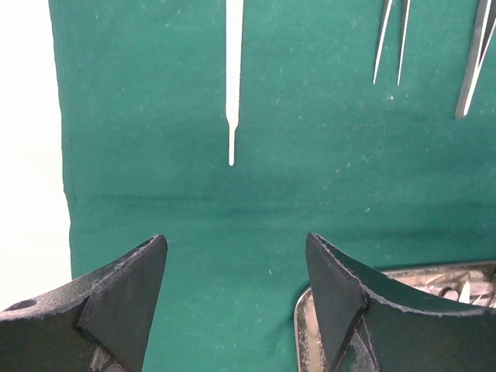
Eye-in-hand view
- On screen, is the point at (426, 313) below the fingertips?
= yes
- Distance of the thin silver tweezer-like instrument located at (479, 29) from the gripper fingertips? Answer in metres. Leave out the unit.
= 0.218
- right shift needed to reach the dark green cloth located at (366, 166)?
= yes
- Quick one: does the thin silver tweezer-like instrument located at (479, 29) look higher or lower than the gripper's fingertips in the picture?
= higher
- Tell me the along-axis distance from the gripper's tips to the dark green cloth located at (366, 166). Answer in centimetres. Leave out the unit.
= 8.2
